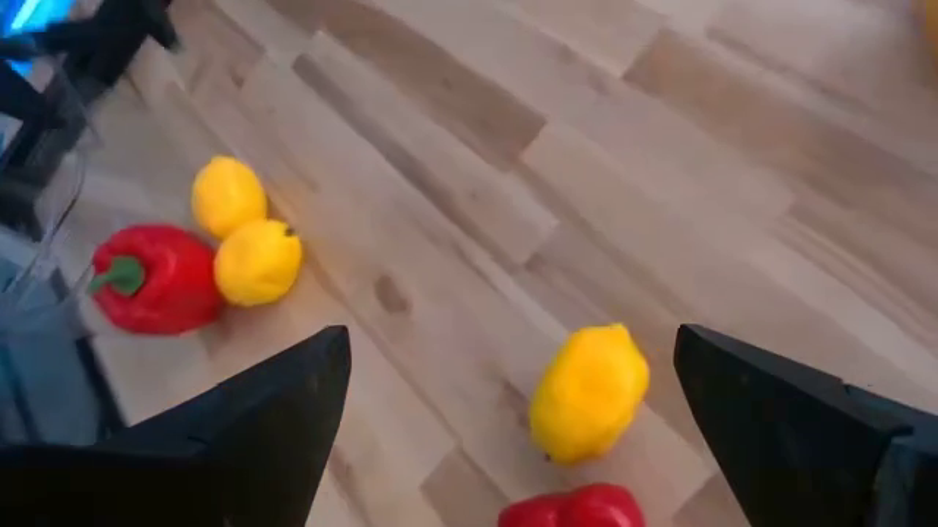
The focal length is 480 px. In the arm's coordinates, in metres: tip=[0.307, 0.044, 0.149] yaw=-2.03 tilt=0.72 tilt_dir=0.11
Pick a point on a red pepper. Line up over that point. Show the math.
Red pepper: pixel (601, 505)
Going straight down, the gripper lands at: (616, 362)
Gap right in the image ~ -0.005 m
Gap up in the image ~ -0.056 m
Image right, in the arm's axes = (cos(yaw), sin(yaw)) = (cos(-2.03), sin(-2.03)) = (-0.443, -0.896)
Image up, in the arm's axes = (-sin(yaw), cos(yaw)) = (0.896, -0.443)
Move = gap right * image right + gap up * image up = -0.005 * (-0.443, -0.896) + (-0.056) * (0.896, -0.443) = (-0.048, 0.029) m
Goal = tip + move = (0.307, 0.044) + (-0.048, 0.029) = (0.259, 0.073) m
Distance to move = sqrt((-0.048)**2 + 0.029**2) = 0.056 m
Already lined up (within 0.02 m)? 0.056 >= 0.02, so no
